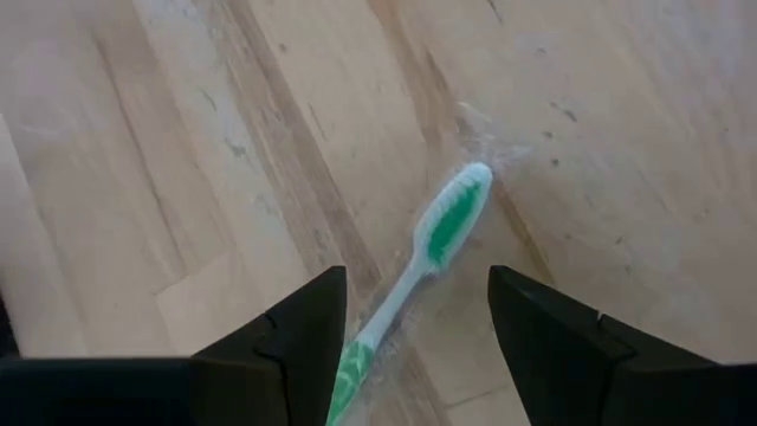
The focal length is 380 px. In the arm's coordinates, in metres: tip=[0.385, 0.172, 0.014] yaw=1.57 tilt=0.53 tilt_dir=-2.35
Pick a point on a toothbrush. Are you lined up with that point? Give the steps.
Toothbrush: pixel (453, 212)
Spot straight below the gripper: (422, 276)
Offset right in the picture ≈ 0.009 m
Offset up in the picture ≈ 0.020 m
Picture right, in the arm's axes = (cos(yaw), sin(yaw)) = (cos(1.57), sin(1.57)) = (0.001, 1.000)
Picture up, in the arm's axes = (-sin(yaw), cos(yaw)) = (-1.000, 0.001)
Move = offset right × picture right + offset up × picture up = 0.009 × (0.001, 1.000) + 0.020 × (-1.000, 0.001) = (-0.020, 0.009) m
Target = tip + move = (0.385, 0.172) + (-0.020, 0.009) = (0.365, 0.181) m
Length of the move = √((-0.020)² + 0.009²) = 0.022 m
Lined up (within 0.02 m)? 0.022 ≥ 0.02, so no
